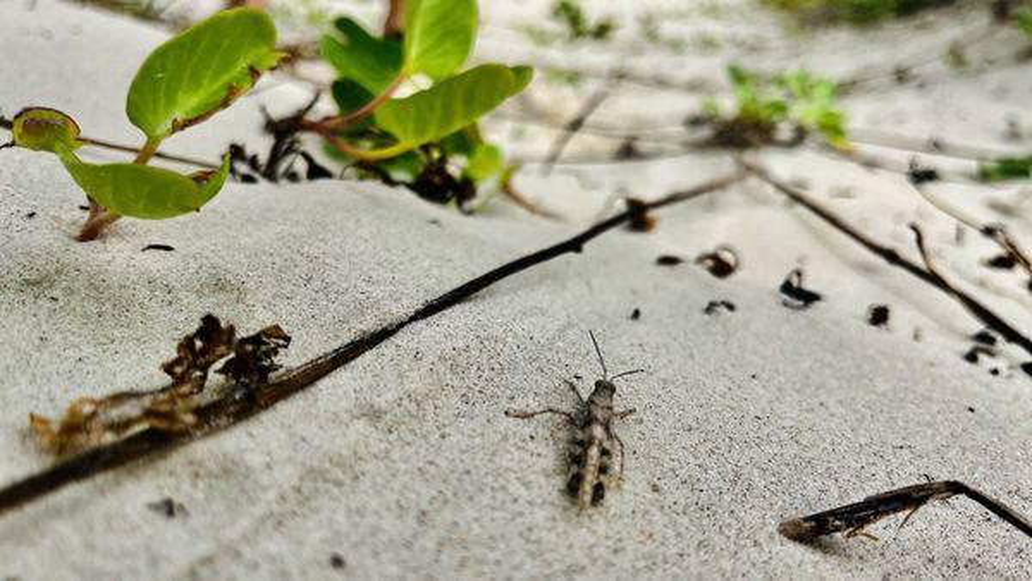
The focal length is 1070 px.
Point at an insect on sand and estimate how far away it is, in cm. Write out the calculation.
Location: (590, 437)
Edges: (589, 506), (594, 334)
Apparent size = sqrt((594 - 589)^2 + (506 - 334)^2) = 172 px
Actual size ≈ 3.6 cm
Distance from the camera = focal length * actual size / apparent size = 1070 * 3.6 / 172 = 22.4 cm
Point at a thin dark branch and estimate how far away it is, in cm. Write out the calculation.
Location: (573, 128)
Edges: (540, 171), (608, 83)
Apparent size = sqrt((608 - 540)^2 + (171 - 83)^2) = 111 px
Actual size ≈ 5.7 cm
Distance from the camera = focal length * actual size / apparent size = 1070 * 5.7 / 111 = 54.9 cm
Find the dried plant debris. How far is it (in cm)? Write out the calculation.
Location: (171, 397)
Edges: (47, 446), (284, 332)
Apparent size = sqrt((284 - 47)^2 + (446 - 332)^2) = 263 px
Actual size ≈ 5.2 cm
Distance from the camera = focal length * actual size / apparent size = 1070 * 5.2 / 263 = 21.2 cm
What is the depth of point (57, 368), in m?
0.223
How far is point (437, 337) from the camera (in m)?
0.255
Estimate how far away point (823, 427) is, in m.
0.260
